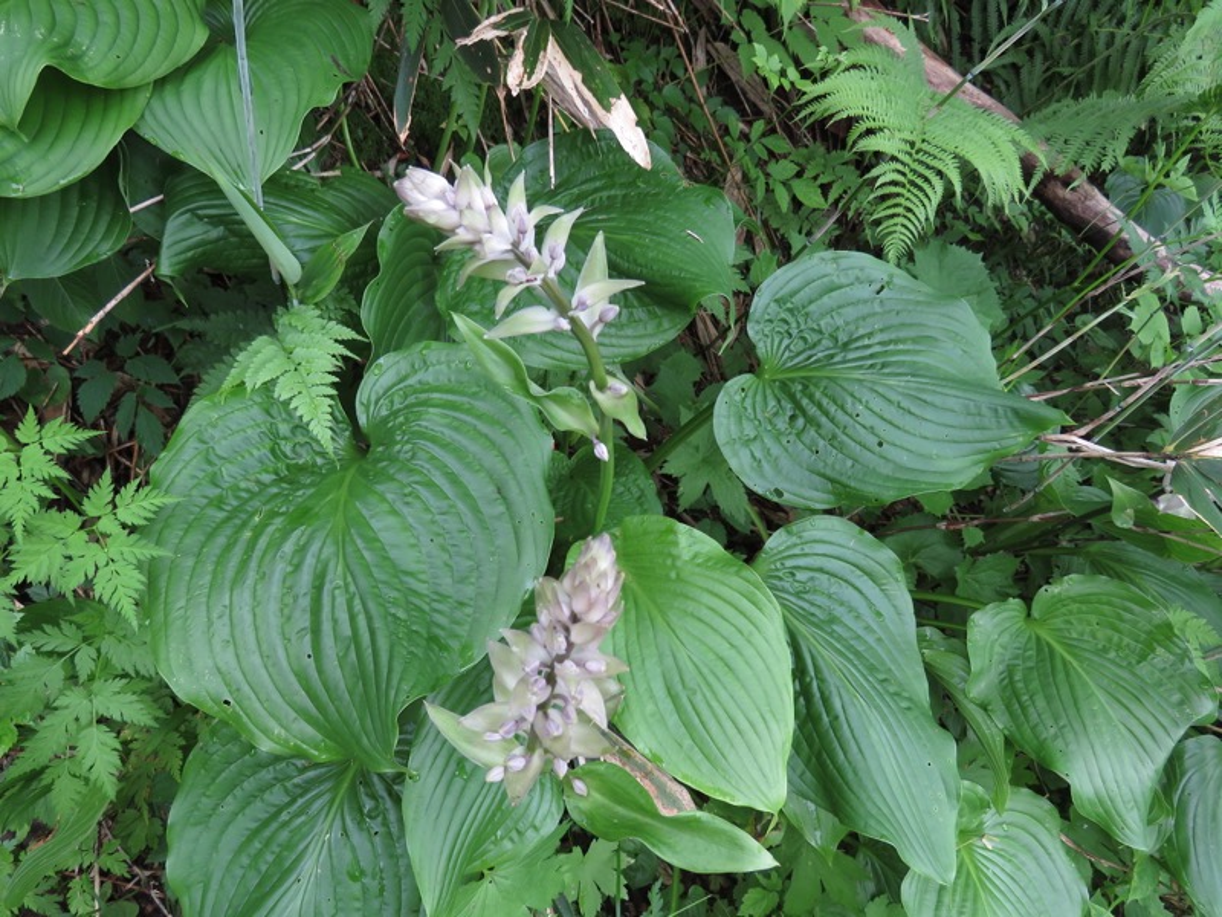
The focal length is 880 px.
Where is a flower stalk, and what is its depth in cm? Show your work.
Pixel: (526, 271)
Endpoints: (425, 170), (642, 436)
Apparent size = sqrt((642 - 425)^2 + (436 - 170)^2) = 343 px
Real size ≈ 15.5 cm
Distance = focal length * real size / apparent size = 880 * 15.5 / 343 = 39.8 cm
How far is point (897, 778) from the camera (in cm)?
52.9
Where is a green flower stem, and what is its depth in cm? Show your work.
Pixel: (601, 382)
Endpoints: (552, 278), (601, 529)
Apparent size = sqrt((601 - 552)^2 + (529 - 278)^2) = 256 px
Real size ≈ 12.2 cm
Distance = focal length * real size / apparent size = 880 * 12.2 / 256 = 41.9 cm
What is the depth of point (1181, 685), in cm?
58.8
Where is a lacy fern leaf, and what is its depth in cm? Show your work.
Pixel: (917, 139)
Endpoints: (840, 69), (999, 204)
Apparent size = sqrt((999 - 840)^2 + (204 - 69)^2) = 209 px
Real size ≈ 16.3 cm
Distance = focal length * real size / apparent size = 880 * 16.3 / 209 = 68.6 cm
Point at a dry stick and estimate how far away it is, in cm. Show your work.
Pixel: (110, 306)
Endpoints: (61, 355), (155, 262)
Apparent size = sqrt((155 - 61)^2 + (355 - 262)^2) = 132 px
Real size ≈ 8.7 cm
Distance = focal length * real size / apparent size = 880 * 8.7 / 132 = 58.0 cm
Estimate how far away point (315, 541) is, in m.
0.461
